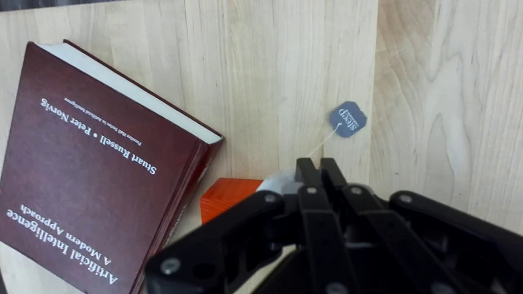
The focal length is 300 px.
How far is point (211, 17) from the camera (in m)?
0.27
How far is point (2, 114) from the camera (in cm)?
35.1
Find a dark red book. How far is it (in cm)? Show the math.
Position in the image: (93, 163)
Edge pixels: (10, 129), (175, 224)
Apparent size = sqrt((175 - 10)^2 + (224 - 129)^2) = 190 px
Real size ≈ 19.7 cm
Depth = focal length * real size / apparent size = 300 * 19.7 / 190 = 31.1 cm
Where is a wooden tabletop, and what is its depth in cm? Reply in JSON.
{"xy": [429, 171], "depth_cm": 26.7}
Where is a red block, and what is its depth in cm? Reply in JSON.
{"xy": [229, 192], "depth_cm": 27.8}
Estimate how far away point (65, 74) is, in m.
0.28
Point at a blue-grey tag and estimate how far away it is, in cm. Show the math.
Position in the image: (347, 119)
Edge pixels: (333, 129), (360, 110)
Apparent size = sqrt((360 - 333)^2 + (129 - 110)^2) = 33 px
Real size ≈ 2.9 cm
Depth = focal length * real size / apparent size = 300 * 2.9 / 33 = 26.4 cm
